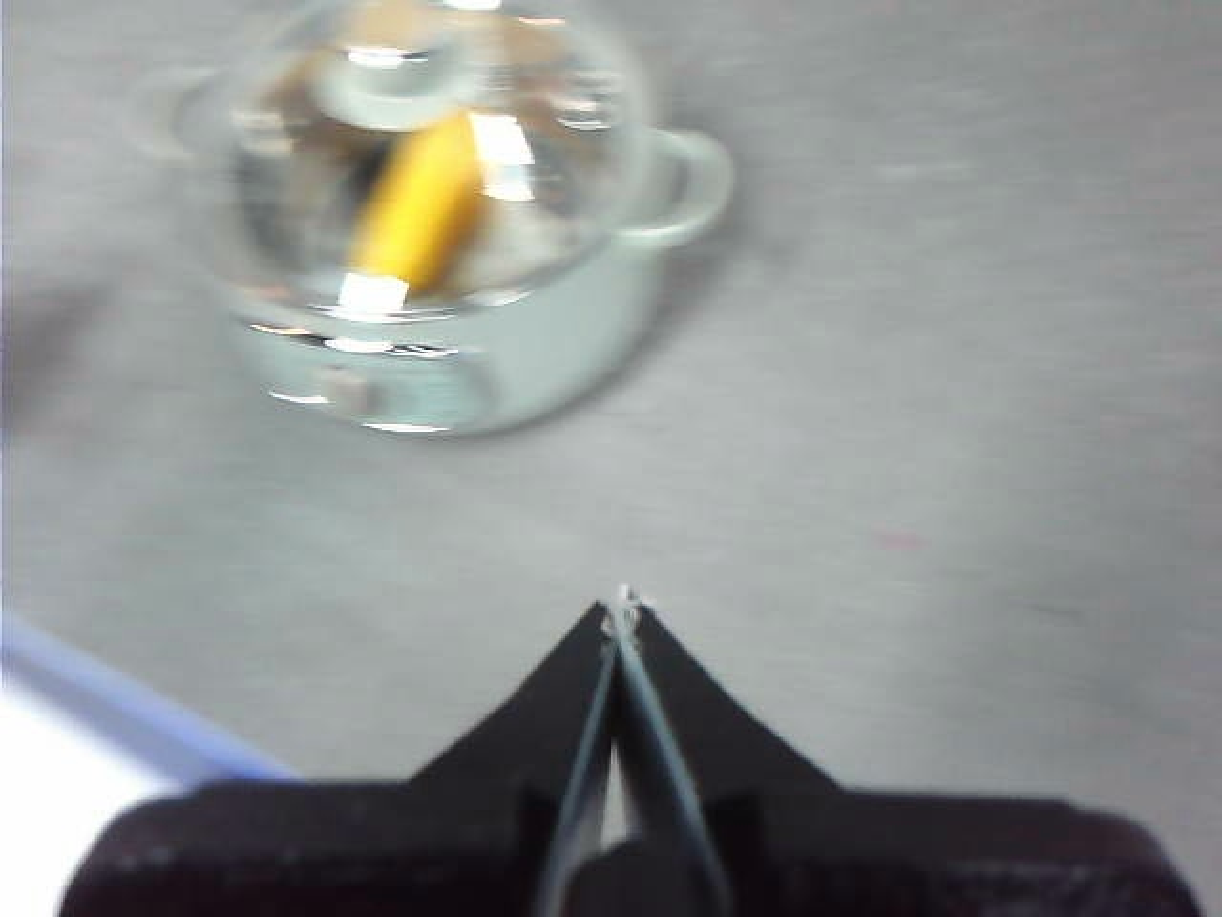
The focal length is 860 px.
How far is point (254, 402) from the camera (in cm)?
52.4
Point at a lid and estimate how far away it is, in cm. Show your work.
Location: (409, 157)
Endpoints: (197, 161), (642, 161)
Apparent size = 642 - 197 = 445 px
Real size ≈ 22.6 cm
Depth = focal length × real size / apparent size = 860 × 22.6 / 445 = 43.7 cm
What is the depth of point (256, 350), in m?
0.434
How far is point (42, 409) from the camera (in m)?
0.523
